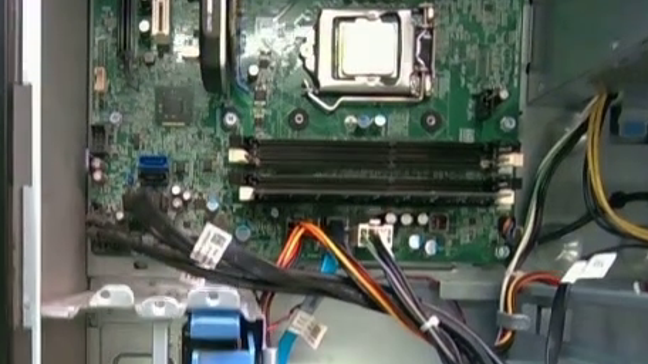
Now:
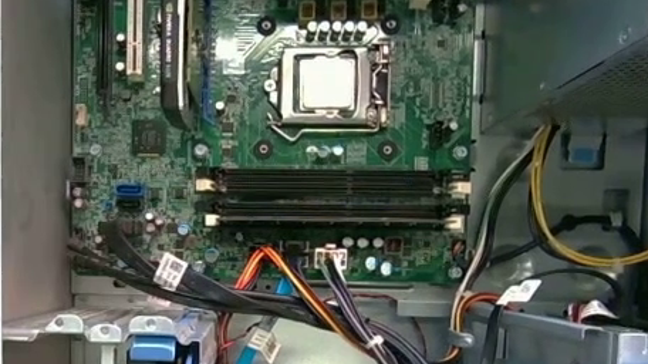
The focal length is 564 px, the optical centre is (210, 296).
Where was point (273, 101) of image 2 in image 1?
[310, 67]
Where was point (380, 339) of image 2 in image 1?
[435, 320]
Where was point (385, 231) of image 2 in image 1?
[430, 207]
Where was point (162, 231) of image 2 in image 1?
[189, 207]
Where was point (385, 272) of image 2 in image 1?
[430, 251]
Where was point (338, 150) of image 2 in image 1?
[380, 120]
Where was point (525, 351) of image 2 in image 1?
[592, 333]
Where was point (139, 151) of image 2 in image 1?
[164, 120]
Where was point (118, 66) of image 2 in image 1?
[142, 26]
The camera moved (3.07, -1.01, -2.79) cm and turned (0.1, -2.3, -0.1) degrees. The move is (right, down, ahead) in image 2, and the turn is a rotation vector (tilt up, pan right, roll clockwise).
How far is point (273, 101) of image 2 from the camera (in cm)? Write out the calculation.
In image 1: (310, 67)
Lens distortion: small
With the camera's turn undone = (310, 67) rotated by (-0.1, 2.3, 0.1) degrees = (334, 67)
Shift in x = 334 - 273 = 61 px
Pixels from centre = 334 - 210 = 124 px
Depth = (focal length * move right - pixels from centre * move ahead) / shift = (564 * 3.07 - 124 * (-2.79)) / 61 = (1731.48 - (-345.96)) / 61 = 2077.44 / 61 = 34.1 cm
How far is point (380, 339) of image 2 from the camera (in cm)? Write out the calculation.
In image 1: (435, 320)
Lens distortion: small
With the camera's turn undone = (435, 320) rotated by (-0.1, 2.3, 0.1) degrees = (462, 322)
Shift in x = 462 - 380 = 82 px
Pixels from centre = 462 - 210 = 252 px
Depth = (focal length * move right - pixels from centre * move ahead) / shift = (564 * 3.07 - 252 * (-2.79)) / 82 = (1731.48 - (-703.08)) / 82 = 2434.56 / 82 = 29.7 cm
